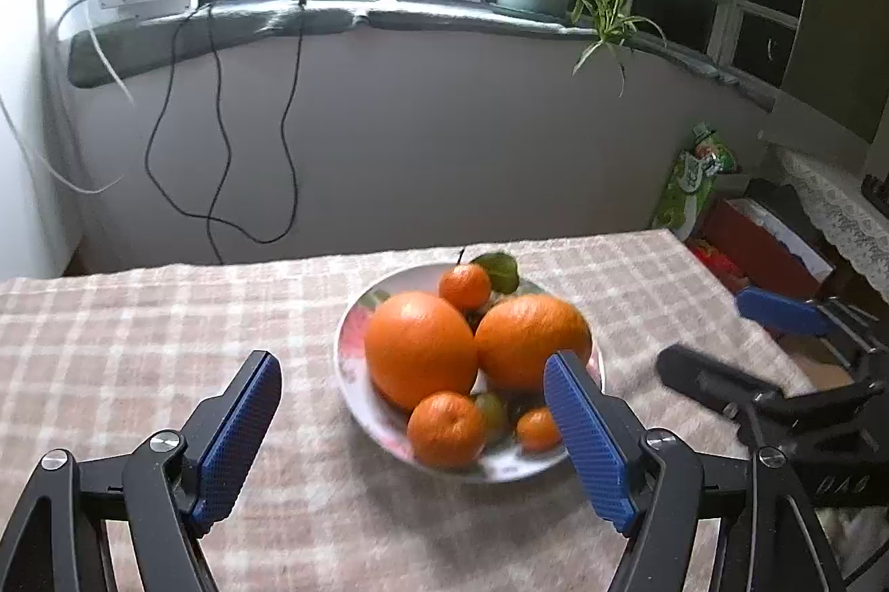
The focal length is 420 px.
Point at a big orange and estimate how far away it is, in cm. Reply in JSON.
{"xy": [419, 343], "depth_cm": 22.2}
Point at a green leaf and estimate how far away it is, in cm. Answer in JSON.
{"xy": [502, 269], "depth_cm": 30.1}
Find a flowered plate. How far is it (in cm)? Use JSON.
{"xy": [502, 463], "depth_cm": 20.4}
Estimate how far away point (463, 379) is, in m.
0.23
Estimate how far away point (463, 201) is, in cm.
72.4
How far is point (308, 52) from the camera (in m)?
0.51
